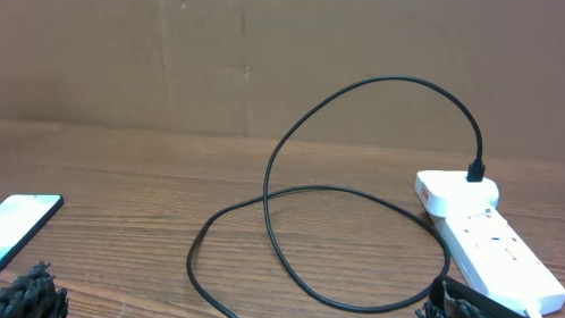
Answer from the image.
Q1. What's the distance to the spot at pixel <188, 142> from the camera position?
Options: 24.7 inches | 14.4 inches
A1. 24.7 inches

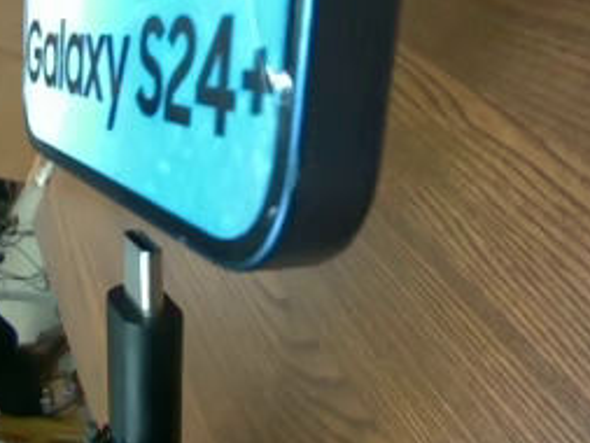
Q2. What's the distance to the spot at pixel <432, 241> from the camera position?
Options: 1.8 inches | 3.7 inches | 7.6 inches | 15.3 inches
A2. 15.3 inches

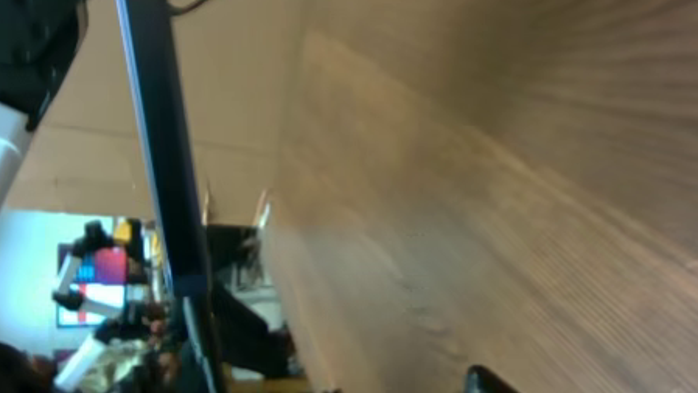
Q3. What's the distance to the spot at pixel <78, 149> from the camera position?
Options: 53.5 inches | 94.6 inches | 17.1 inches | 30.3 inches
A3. 30.3 inches

